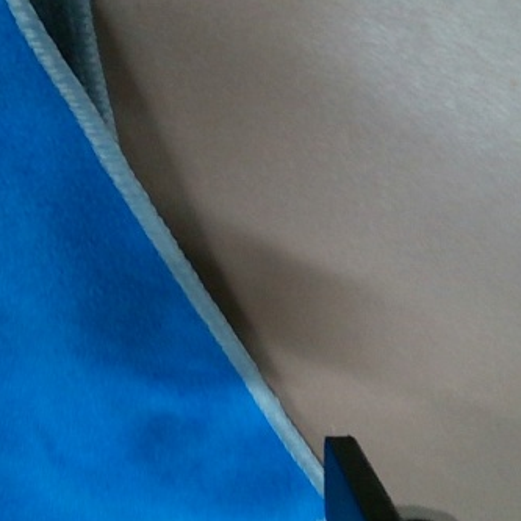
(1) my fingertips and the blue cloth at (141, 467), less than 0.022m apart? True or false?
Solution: False
